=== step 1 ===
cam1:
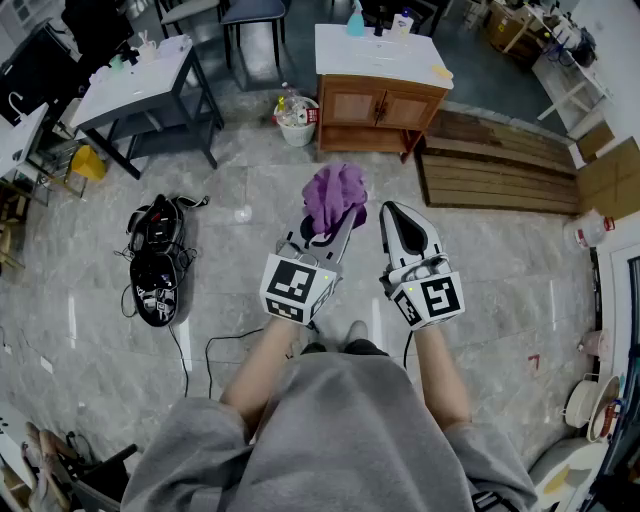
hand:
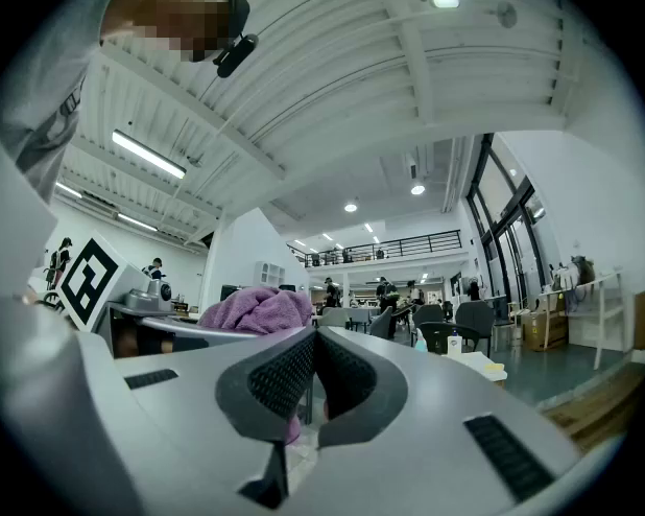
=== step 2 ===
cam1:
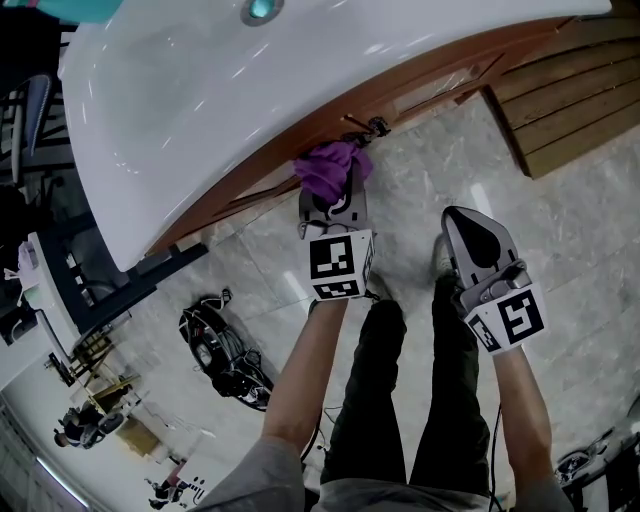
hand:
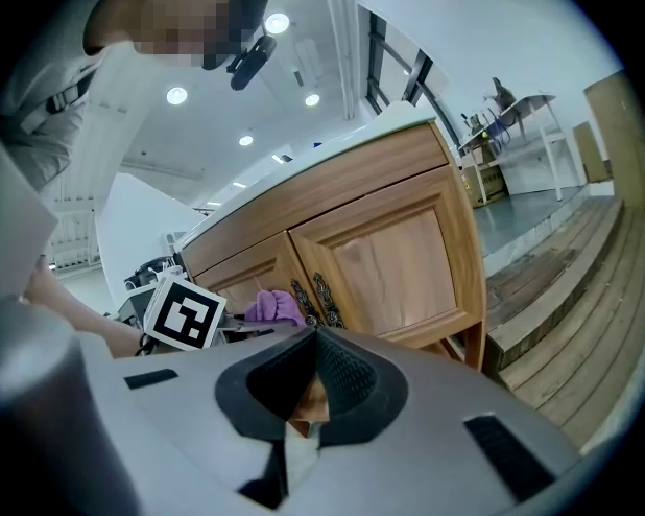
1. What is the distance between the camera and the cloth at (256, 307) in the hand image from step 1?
0.5 feet
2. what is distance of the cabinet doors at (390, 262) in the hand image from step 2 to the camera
0.8 feet
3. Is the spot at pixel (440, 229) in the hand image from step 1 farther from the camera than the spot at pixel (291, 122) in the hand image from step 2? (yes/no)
Yes
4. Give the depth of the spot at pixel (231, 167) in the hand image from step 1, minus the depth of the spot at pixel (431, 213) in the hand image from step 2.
5.6 feet
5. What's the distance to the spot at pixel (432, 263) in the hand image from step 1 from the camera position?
17.4 feet
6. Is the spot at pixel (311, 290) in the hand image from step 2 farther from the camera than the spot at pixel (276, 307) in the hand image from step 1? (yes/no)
Yes
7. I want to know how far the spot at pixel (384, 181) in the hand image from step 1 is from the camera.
15.8 feet
